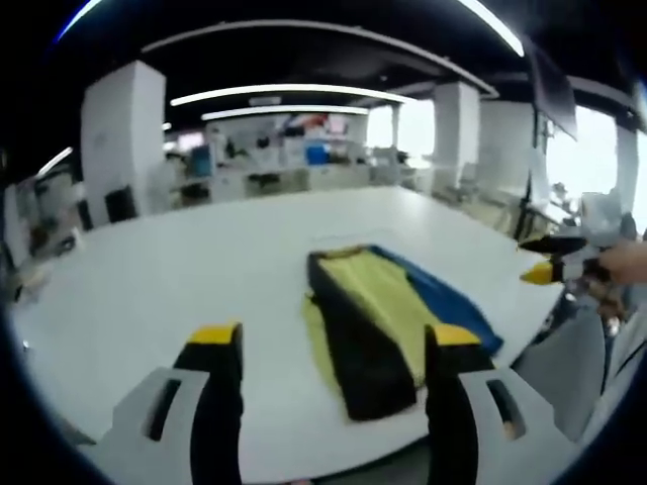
Input: Say the depth of point (257, 288). Report lengths in inches.
Output: 17.1 inches
Input: Give me the range from the camera to point (320, 337). Report lengths in inches.
Output: 12.5 inches
Input: Say the depth of point (299, 355). Report lengths in inches.
Output: 11.3 inches
Input: If I'm looking through this camera, how far away is point (425, 186)? Report lengths in inches.
Output: 121.4 inches
Input: Depth to point (288, 87), please. Report lengths in inches.
Output: 166.5 inches
Input: What's the 3D distance point (320, 337) to point (299, 355)? Report lengths in inches.
Output: 1.8 inches
Input: I need the actual distance from point (181, 140) to point (288, 87), not the on-screen one. Report lengths in inches.
Output: 114.7 inches
